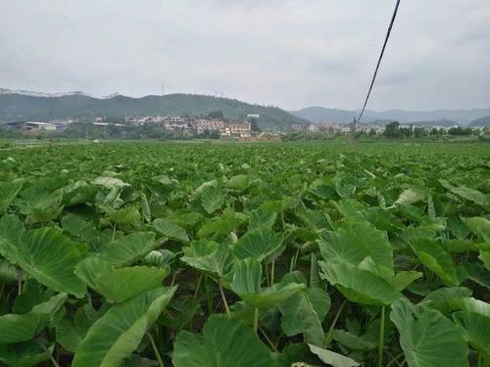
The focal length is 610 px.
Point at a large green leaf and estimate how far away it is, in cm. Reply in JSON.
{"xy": [119, 279], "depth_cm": 263.0}
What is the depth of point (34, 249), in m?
3.069
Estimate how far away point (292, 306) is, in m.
3.020
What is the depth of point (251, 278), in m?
2.843
